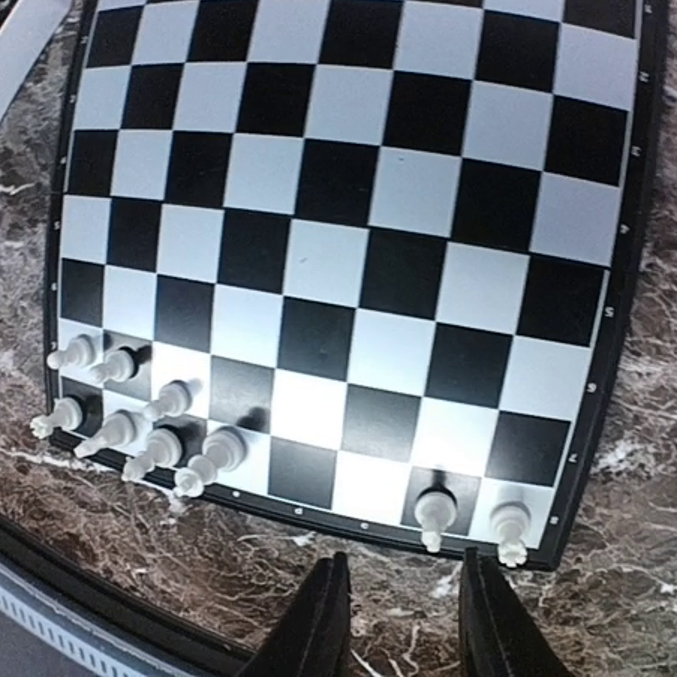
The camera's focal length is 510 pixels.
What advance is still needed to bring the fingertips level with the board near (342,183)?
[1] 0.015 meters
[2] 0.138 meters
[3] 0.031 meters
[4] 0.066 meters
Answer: 2
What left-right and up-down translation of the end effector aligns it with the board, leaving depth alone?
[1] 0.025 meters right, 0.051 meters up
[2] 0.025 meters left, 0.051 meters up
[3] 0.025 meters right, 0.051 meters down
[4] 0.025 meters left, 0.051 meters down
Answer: 2
